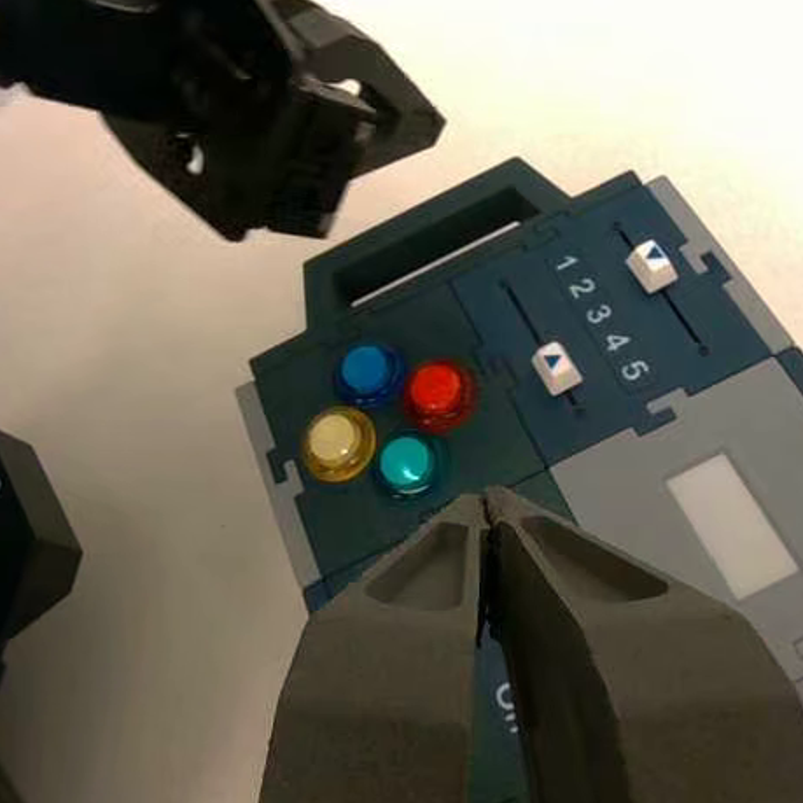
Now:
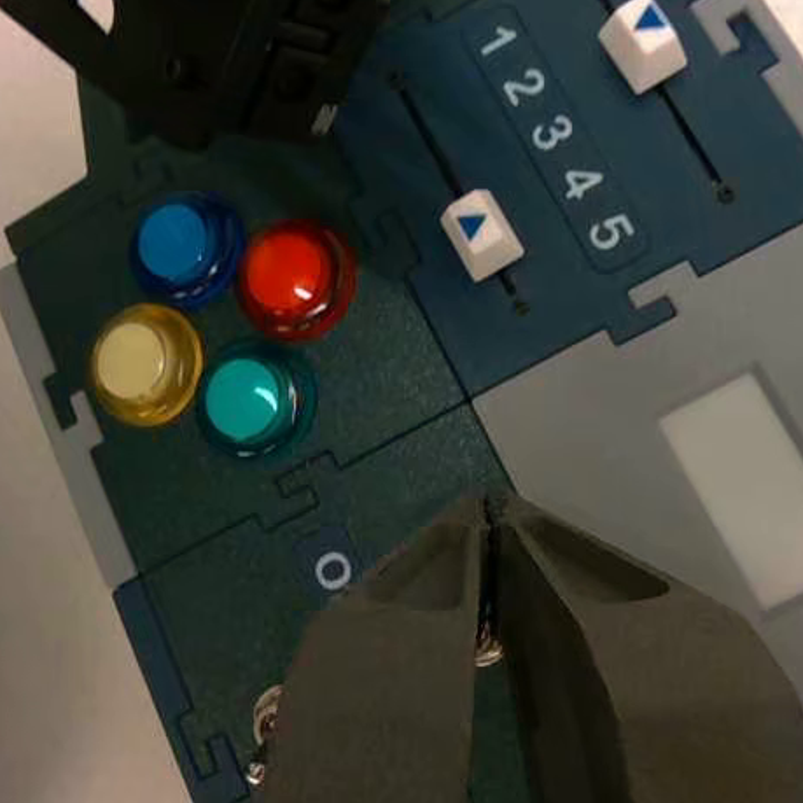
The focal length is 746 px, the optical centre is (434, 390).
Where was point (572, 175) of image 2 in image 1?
[611, 338]
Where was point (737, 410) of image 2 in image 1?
[715, 475]
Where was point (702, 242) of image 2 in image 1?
[690, 376]
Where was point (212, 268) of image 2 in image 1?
[387, 386]
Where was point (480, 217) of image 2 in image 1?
[557, 356]
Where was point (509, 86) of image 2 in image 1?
[573, 287]
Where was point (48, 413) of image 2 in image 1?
[267, 474]
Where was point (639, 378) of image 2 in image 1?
[654, 455]
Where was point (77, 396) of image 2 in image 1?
[289, 463]
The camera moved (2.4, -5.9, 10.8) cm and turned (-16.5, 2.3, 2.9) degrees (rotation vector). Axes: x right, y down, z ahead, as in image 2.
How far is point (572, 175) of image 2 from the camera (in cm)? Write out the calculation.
Match in image 1: (611, 338)
Lens distortion: small
Corrected for the turn = (611, 338) rotated by (16.5, -2.3, -2.9) degrees = (581, 104)
Parallax in y = 104 - 175 = -71 px
Pixels from centre = 104 - 390 = -286 px
Depth = (focal length * move down - pixels from centre * move ahead) / parallax = (746 * (-5.9) - (-286) * 10.8) / (-71) = (-4401.4 - (-3088.8)) / (-71) = -1312.6 / (-71) = 18.5 cm
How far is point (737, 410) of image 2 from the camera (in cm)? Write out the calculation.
Match in image 1: (715, 475)
Lens distortion: small
Corrected for the turn = (715, 475) rotated by (16.5, -2.3, -2.9) degrees = (683, 245)
Parallax in y = 245 - 410 = -165 px
Pixels from centre = 245 - 390 = -145 px
Depth = (focal length * move down - pixels from centre * move ahead) / parallax = (746 * (-5.9) - (-145) * 10.8) / (-165) = (-4401.4 - (-1566)) / (-165) = -2835.4 / (-165) = 17.2 cm
